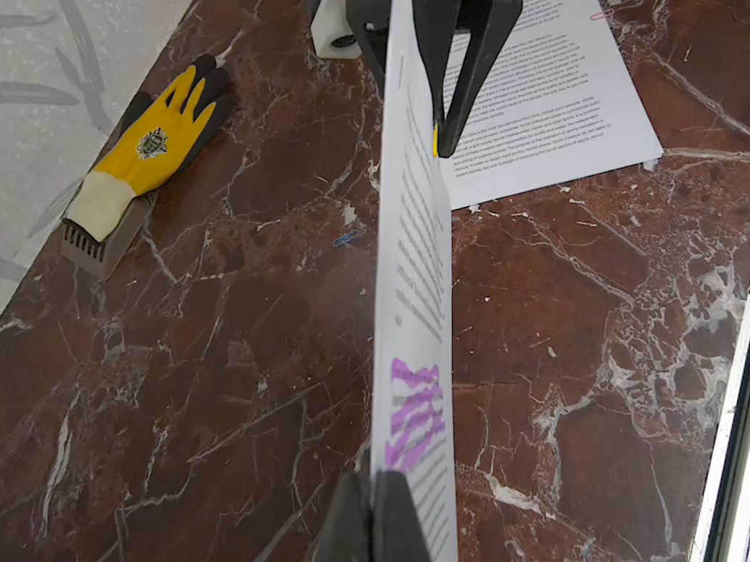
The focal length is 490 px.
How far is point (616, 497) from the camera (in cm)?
34.8
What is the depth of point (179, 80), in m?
0.602
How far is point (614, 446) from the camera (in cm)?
35.9
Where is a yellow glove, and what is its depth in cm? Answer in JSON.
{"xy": [161, 142], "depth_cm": 57.6}
